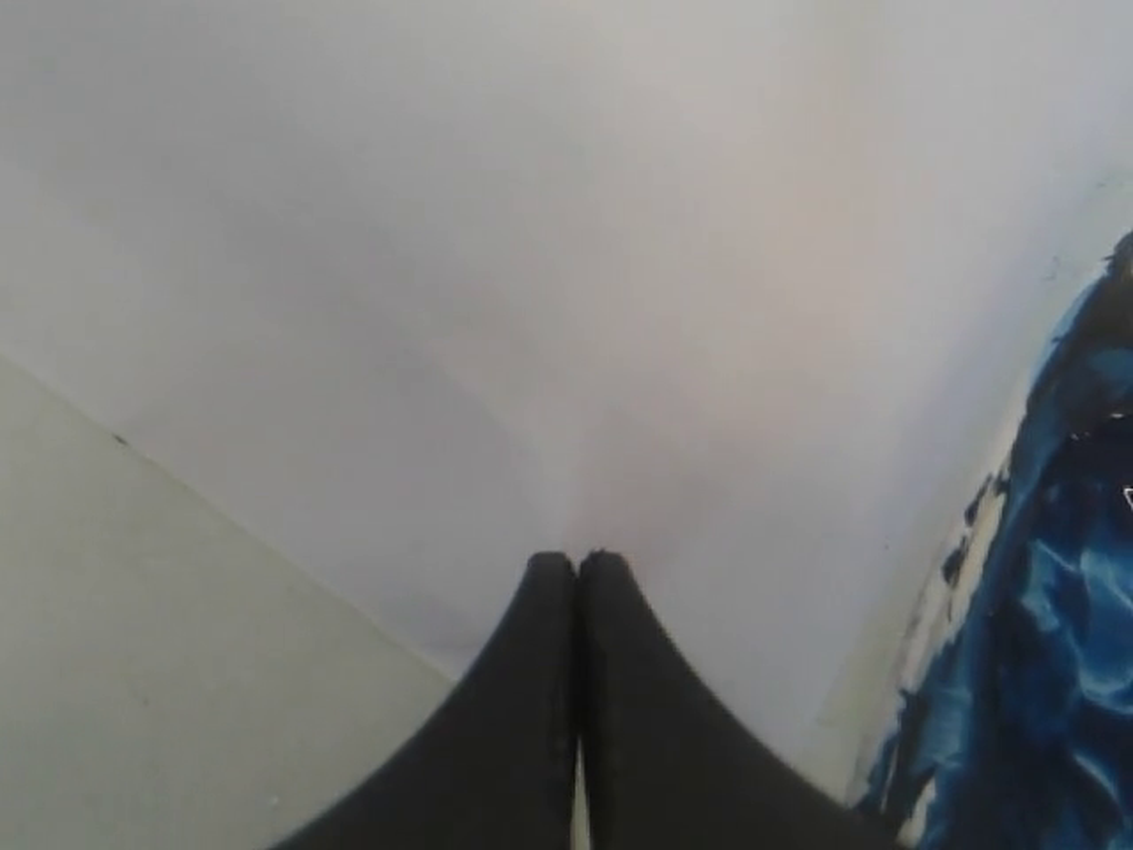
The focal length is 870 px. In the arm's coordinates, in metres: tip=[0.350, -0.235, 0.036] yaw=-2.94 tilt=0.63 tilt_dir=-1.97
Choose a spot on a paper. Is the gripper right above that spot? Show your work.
Paper: at (585, 301)
Going straight down, the gripper lands at: (540, 608)
Offset right in the image ~ 0.007 m
Offset up in the image ~ 0.049 m
Image right, in the arm's axes = (cos(yaw), sin(yaw)) = (cos(-2.94), sin(-2.94)) = (-0.980, -0.200)
Image up, in the arm's axes = (-sin(yaw), cos(yaw)) = (0.200, -0.980)
Move = offset right * image right + offset up * image up = 0.007 * (-0.980, -0.200) + 0.049 * (0.200, -0.980) = (0.003, -0.049) m
Target = tip + move = (0.350, -0.235) + (0.003, -0.049) = (0.353, -0.284) m
Distance to move = sqrt(0.003**2 + (-0.049)**2) = 0.049 m
Lined up (within 0.02 m)? 0.049 >= 0.02, so no
